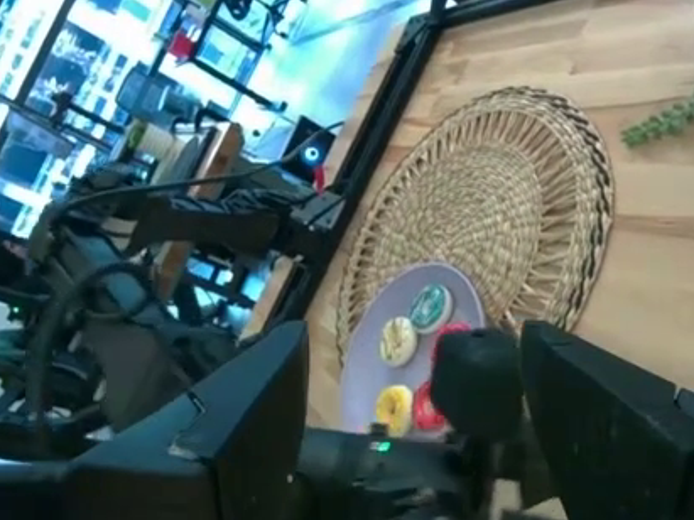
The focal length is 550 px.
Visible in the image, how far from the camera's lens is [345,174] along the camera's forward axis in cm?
83.0

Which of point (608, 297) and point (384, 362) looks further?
point (384, 362)

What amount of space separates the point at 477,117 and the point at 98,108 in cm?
394.3

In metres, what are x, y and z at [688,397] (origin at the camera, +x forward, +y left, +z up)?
(0.070, -0.046, -0.018)

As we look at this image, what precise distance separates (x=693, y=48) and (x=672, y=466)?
1.548 feet

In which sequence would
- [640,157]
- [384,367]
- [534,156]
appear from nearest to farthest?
[640,157], [534,156], [384,367]

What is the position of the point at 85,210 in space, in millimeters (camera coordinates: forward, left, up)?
(455, 213, 41)

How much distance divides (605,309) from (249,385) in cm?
37.9

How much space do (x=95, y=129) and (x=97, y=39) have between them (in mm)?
615

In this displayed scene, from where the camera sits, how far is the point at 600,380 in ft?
0.249

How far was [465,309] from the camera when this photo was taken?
0.493 m

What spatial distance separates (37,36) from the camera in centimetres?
381.2

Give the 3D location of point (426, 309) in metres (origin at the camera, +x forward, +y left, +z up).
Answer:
(0.529, -0.078, -0.048)

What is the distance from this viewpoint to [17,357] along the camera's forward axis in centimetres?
209.9

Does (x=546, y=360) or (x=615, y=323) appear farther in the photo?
(x=615, y=323)

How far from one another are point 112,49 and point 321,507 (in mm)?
4309

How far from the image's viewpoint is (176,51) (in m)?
3.902

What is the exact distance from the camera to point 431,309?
1.711ft

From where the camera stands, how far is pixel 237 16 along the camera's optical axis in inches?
160.11

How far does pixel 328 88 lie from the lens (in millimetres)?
3403

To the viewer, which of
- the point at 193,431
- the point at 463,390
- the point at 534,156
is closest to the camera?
the point at 193,431

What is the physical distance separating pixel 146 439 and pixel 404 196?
0.638 m
